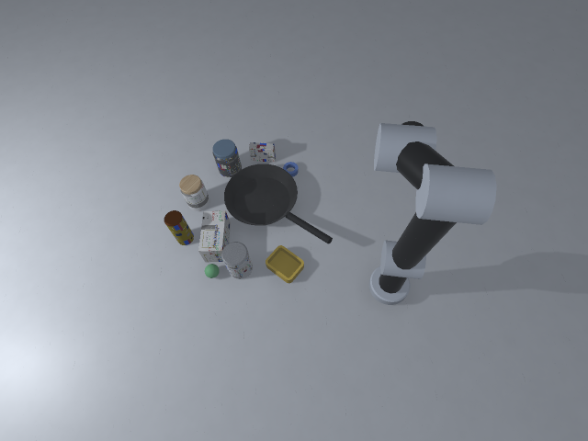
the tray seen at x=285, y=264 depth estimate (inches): 44.8
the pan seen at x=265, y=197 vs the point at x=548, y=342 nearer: point at x=548, y=342
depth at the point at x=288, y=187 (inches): 49.9
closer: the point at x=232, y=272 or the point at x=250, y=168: point at x=232, y=272
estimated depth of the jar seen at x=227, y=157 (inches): 47.9
